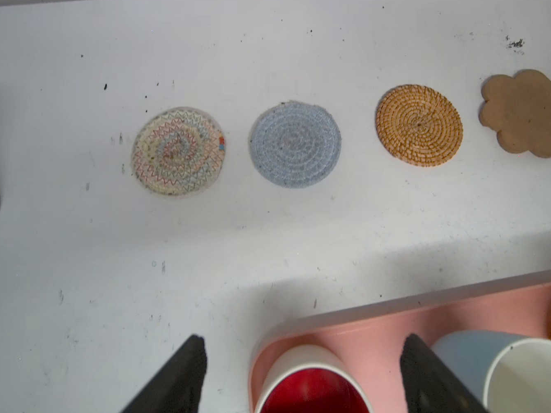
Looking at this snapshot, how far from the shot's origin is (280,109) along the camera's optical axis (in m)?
0.335

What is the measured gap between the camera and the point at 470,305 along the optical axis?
27.0cm

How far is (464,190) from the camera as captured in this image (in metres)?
0.304

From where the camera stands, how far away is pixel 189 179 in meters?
0.317

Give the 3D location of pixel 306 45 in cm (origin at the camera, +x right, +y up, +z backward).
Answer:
(4.3, 20.7, -36.5)

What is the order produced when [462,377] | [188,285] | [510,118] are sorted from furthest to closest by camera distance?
1. [510,118]
2. [188,285]
3. [462,377]

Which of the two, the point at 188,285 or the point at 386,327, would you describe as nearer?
the point at 386,327

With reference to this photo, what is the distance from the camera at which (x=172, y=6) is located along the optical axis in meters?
0.391

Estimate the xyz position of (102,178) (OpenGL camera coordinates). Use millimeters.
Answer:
(-191, 30, -328)

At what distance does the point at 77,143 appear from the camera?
34.1 centimetres

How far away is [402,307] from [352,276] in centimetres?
5.7

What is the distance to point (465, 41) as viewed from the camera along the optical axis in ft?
1.171

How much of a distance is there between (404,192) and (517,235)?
13.2 centimetres

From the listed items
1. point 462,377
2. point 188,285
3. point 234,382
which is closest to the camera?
point 462,377

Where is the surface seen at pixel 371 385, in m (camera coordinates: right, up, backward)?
(0.090, -0.156, -0.259)

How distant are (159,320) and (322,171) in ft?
0.718

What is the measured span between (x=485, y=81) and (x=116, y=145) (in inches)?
18.70

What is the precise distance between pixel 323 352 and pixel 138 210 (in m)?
0.232

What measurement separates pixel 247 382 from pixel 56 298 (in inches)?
8.01

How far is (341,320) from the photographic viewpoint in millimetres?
276

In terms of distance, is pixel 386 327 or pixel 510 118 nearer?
pixel 386 327

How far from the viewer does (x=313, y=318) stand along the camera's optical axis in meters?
0.279

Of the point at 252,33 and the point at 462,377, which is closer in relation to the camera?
the point at 462,377
